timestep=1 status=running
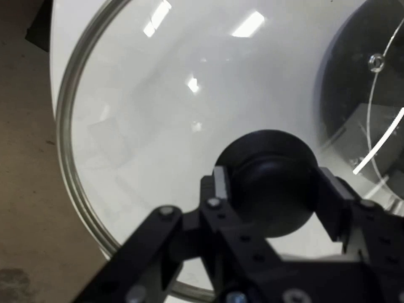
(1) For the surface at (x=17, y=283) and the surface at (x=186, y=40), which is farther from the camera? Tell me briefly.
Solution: The farther one is the surface at (x=17, y=283).
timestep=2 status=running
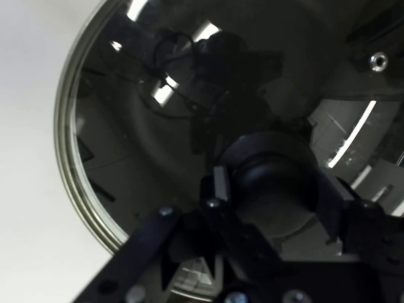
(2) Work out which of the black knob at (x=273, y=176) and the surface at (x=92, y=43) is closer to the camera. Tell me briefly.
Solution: The black knob at (x=273, y=176) is closer to the camera.
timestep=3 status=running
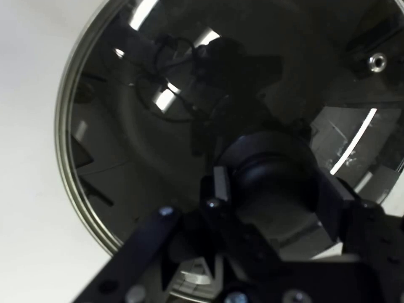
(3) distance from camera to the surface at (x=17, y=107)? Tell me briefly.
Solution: Maybe 30 cm.
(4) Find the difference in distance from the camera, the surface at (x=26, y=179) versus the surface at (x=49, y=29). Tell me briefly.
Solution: 6 cm more distance.
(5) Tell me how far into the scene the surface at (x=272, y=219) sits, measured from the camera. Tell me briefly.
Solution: 15 cm.
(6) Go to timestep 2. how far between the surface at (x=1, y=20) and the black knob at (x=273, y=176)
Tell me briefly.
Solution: approx 27 cm
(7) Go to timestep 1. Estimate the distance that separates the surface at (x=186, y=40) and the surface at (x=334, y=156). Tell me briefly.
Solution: 23 cm or so.
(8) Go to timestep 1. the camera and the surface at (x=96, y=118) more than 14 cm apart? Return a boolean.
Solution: true
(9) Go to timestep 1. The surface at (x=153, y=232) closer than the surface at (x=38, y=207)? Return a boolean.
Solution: true
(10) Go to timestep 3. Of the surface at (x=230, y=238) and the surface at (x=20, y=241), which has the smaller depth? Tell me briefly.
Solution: The surface at (x=230, y=238).
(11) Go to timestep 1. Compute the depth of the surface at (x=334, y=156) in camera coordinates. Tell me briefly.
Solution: Its depth is about 38 cm.
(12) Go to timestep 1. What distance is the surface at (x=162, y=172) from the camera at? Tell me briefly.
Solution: Around 38 cm.
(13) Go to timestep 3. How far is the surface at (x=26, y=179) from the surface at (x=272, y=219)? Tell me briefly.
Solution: Straight line: 29 cm.
